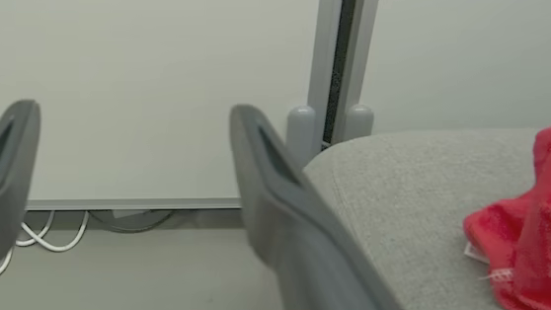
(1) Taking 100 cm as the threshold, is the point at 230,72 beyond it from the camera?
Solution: No
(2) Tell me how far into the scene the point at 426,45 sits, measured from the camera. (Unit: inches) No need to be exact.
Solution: 28 in
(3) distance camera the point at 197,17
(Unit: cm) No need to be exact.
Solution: 62 cm
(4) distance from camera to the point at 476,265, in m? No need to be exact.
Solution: 0.32 m
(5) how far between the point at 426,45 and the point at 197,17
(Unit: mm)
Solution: 311 mm
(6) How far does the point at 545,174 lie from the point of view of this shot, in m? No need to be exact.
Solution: 0.27 m
